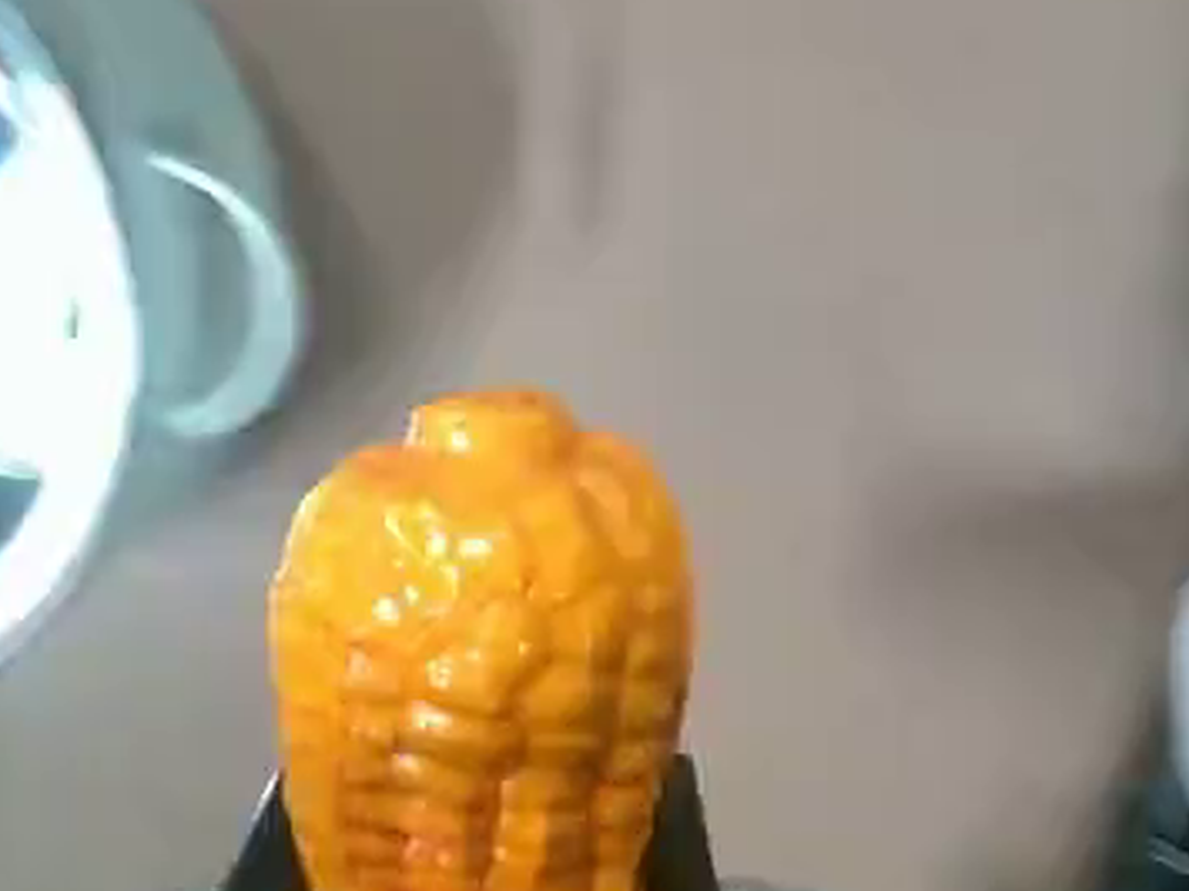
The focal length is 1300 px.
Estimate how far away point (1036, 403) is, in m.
0.430
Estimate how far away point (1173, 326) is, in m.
0.419
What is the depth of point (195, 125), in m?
0.353
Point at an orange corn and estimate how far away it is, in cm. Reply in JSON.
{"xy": [480, 601], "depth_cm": 11.3}
